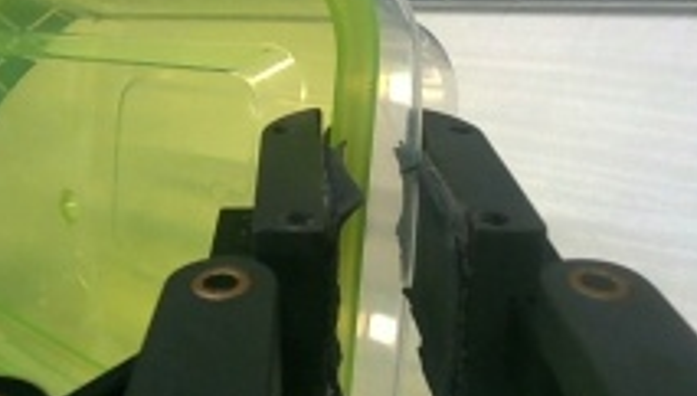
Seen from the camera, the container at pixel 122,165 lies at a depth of 173 mm.
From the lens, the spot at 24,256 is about 187 mm away.
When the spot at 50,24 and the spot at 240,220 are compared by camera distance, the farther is the spot at 50,24.
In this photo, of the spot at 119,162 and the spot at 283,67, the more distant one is the spot at 119,162.
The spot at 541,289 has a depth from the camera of 69 mm.
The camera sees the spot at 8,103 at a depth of 186 mm.
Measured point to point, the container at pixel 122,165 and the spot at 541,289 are 129 mm apart.
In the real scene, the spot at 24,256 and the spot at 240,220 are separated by 121 mm, point to point.
